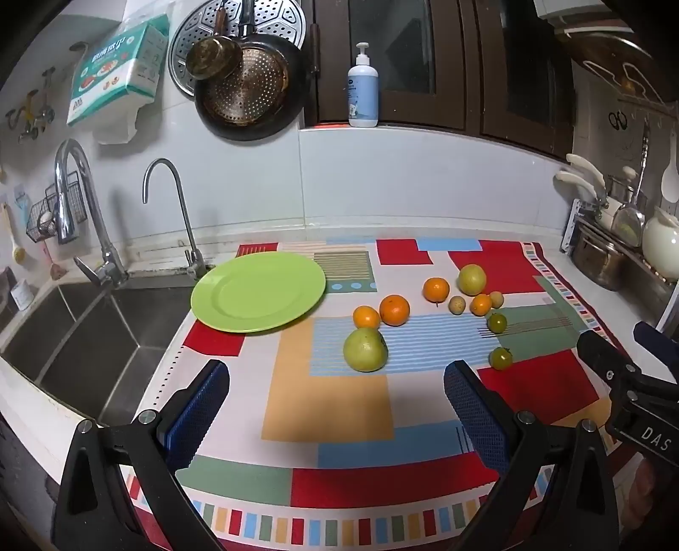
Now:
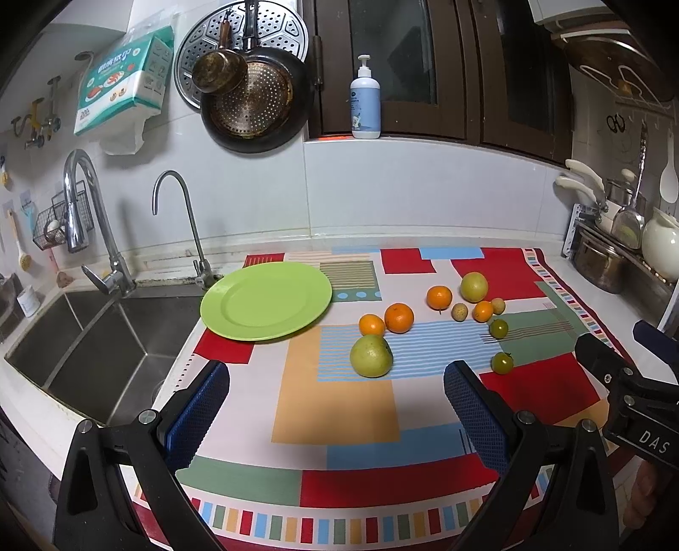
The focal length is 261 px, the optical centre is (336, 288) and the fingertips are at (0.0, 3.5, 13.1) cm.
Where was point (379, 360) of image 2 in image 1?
[373, 354]
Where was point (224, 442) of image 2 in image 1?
[212, 438]
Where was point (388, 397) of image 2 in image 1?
[383, 392]
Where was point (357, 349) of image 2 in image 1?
[351, 342]
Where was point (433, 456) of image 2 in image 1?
[429, 454]
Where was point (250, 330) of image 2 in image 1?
[240, 321]
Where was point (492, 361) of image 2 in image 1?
[490, 356]
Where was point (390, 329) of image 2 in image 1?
[385, 321]
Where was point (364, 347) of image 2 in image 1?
[358, 340]
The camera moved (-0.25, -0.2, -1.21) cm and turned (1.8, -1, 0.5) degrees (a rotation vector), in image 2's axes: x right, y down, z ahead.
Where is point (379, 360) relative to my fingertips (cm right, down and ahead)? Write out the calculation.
Match in image 1: (373, 354)
Lens distortion: small
Corrected for the turn = (373, 354) rotated by (-1.8, 1, -0.5) degrees = (379, 363)
Shift in y = 363 - 360 = 3 px, too small to triangulate
Depth ≈ 26.8 cm
Right of the camera ≈ 4.5 cm
Down from the camera ≈ 7.7 cm
Offset = (right, down, depth) - fingertips = (4.5, 7.7, 26.8) - (0.0, 3.5, 13.1) = (4.5, 4.2, 13.7) cm
If I closed now, would that point be between the fingertips? no
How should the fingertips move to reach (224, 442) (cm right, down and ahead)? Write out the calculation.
Match in image 1: (212, 438)
Lens distortion: too large to triangulate
Depth ≈ 21.4 cm
Right of the camera ≈ -11.4 cm
Down from the camera ≈ 15.8 cm
Offset = (right, down, depth) - fingertips = (-11.4, 15.8, 21.4) - (0.0, 3.5, 13.1) = (-11.4, 12.3, 8.3) cm
If I closed now, would that point be between the fingertips? no
